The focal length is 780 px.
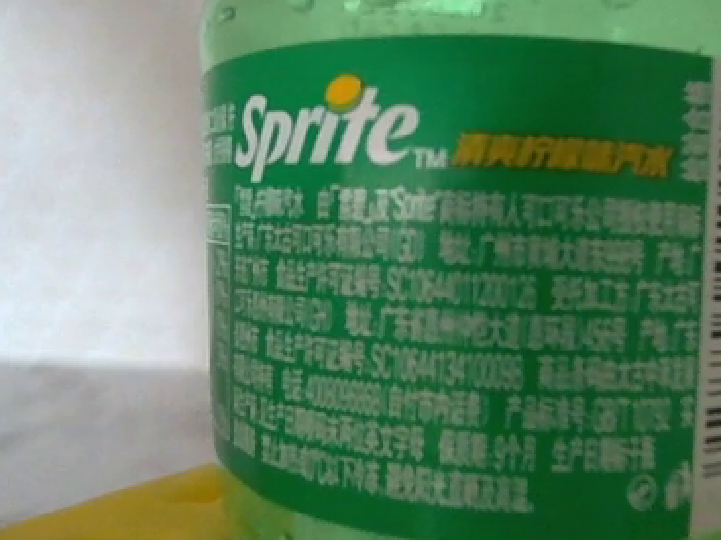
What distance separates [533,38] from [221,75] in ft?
0.098

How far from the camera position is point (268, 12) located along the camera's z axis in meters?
0.064

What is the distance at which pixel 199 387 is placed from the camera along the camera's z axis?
76.7 centimetres

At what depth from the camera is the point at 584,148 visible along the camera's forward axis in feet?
0.179

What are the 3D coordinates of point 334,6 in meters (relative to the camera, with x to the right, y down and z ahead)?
(-0.002, -0.021, 0.059)

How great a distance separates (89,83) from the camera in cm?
63.1

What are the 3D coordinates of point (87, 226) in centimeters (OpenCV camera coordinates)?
(-23.9, -4.0, 72.2)

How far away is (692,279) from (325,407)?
0.031 m

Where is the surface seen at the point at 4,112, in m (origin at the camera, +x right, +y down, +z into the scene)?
(-0.291, -0.131, 0.670)

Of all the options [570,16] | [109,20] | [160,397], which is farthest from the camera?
[160,397]

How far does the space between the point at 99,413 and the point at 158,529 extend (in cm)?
72.4

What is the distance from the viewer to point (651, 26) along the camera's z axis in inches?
2.14

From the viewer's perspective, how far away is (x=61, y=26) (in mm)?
608

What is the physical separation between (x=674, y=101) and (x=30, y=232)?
75.9cm

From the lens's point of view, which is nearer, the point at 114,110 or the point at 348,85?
the point at 348,85

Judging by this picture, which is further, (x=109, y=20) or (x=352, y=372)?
(x=109, y=20)

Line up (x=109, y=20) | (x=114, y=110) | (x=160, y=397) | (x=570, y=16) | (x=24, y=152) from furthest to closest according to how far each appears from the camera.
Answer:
(x=160, y=397), (x=24, y=152), (x=114, y=110), (x=109, y=20), (x=570, y=16)

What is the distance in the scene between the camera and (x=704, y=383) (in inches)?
2.37

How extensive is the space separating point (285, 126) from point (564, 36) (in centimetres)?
2.3

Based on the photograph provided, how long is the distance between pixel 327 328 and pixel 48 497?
693mm

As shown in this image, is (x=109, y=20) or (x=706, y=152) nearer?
(x=706, y=152)

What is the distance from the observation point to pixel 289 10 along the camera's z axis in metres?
0.062

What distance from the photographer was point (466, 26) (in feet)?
0.180
